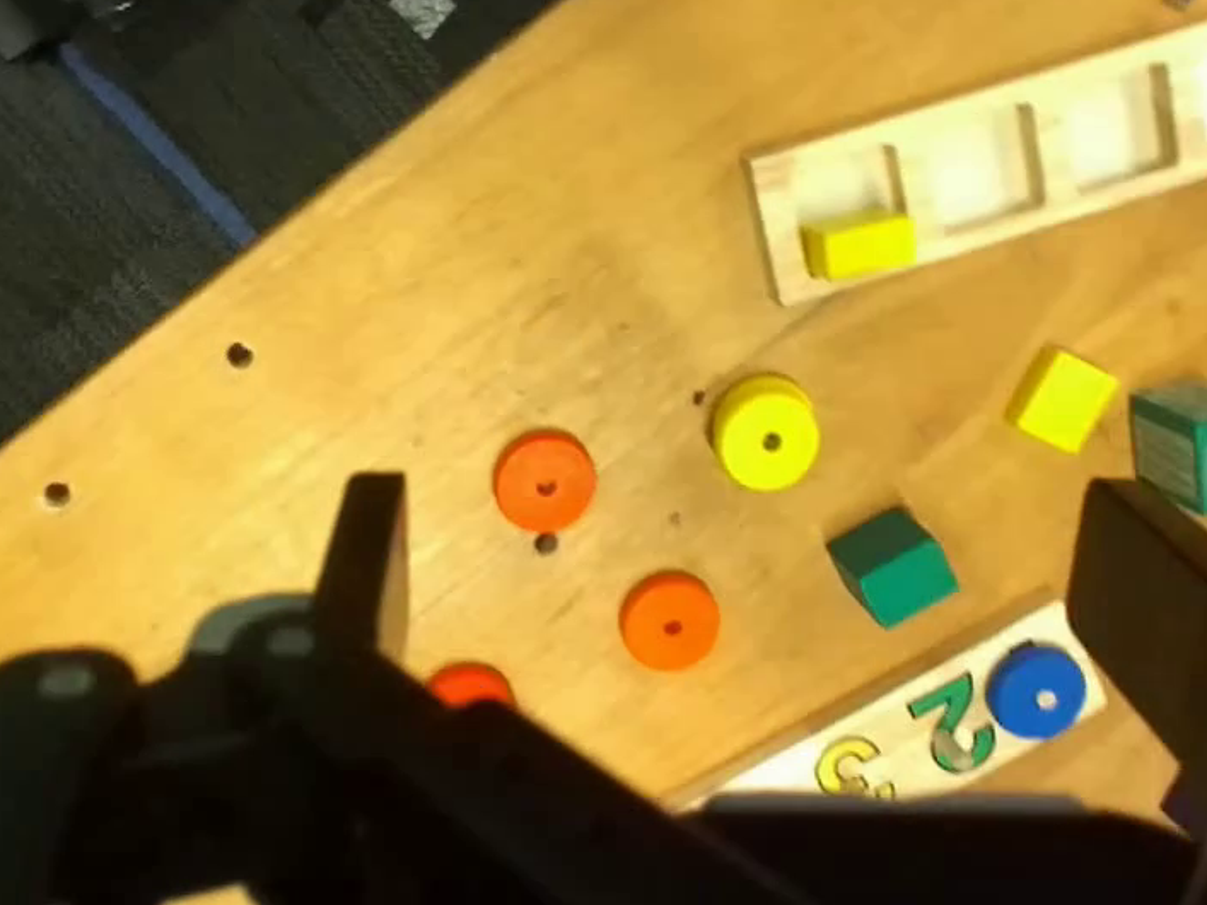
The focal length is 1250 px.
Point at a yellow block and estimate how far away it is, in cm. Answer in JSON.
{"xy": [862, 245], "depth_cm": 42.1}
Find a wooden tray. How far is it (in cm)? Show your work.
Pixel: (1052, 147)
Edge pixels: (1031, 74), (1075, 219)
Apparent size = √((1075 − 1031)² + (219 − 74)²) = 152 px
True size ≈ 5.5 cm
Depth = focal length × true size / apparent size = 1250 × 5.5 / 152 = 45.2 cm
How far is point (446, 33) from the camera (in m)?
1.281
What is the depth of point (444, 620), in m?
0.467
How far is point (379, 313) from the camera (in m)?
0.437
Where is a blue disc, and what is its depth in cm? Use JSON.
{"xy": [1035, 692], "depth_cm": 48.2}
